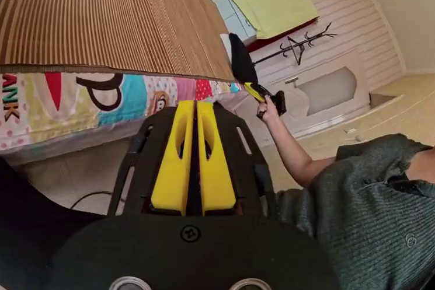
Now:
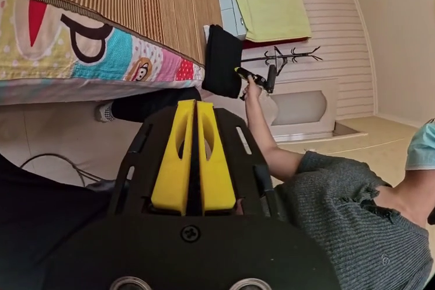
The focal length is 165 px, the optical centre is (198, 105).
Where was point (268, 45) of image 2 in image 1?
[281, 38]
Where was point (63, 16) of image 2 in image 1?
[78, 78]
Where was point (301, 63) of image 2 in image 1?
[318, 45]
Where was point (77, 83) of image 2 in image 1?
[106, 129]
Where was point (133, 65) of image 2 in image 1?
[150, 100]
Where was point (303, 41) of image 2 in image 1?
[313, 22]
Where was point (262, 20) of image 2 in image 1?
[267, 15]
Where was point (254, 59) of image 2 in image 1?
[270, 55]
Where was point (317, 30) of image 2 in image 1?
[322, 7]
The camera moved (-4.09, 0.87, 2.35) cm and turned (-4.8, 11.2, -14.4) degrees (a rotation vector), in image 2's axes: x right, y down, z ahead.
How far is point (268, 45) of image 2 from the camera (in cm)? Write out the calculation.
Same point in image 1: (281, 38)
Lens distortion: too large to triangulate
Depth by eye ≈ 265.3 cm
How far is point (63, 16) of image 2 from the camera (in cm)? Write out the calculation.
Same point in image 1: (78, 78)
Lens distortion: too large to triangulate
Depth by eye ≈ 18.9 cm
